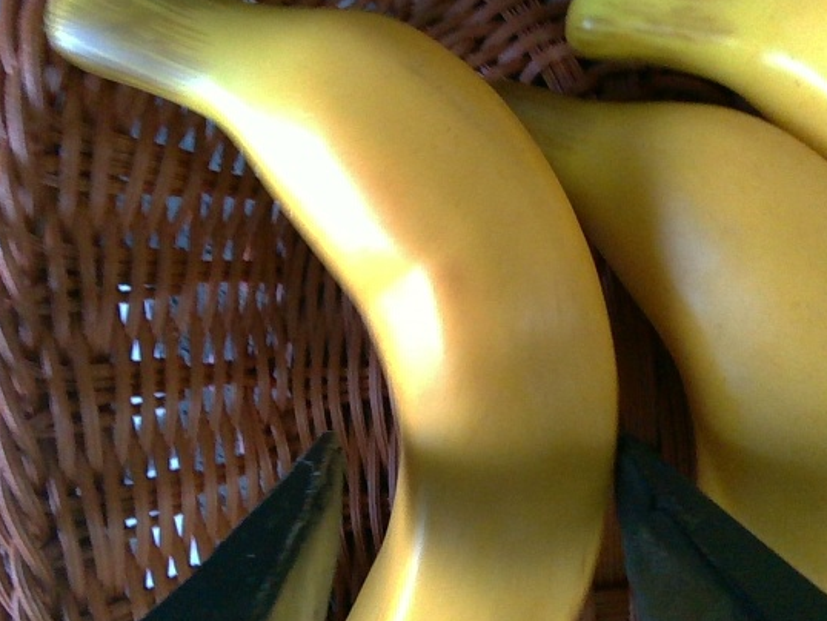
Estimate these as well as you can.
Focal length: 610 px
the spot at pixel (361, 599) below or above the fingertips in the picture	below
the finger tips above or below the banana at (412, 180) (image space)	below
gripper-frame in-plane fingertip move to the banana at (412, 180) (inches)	left 0.4, then up 1.7
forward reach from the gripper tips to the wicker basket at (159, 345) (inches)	1.4
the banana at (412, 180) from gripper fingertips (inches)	1.8
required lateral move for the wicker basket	left
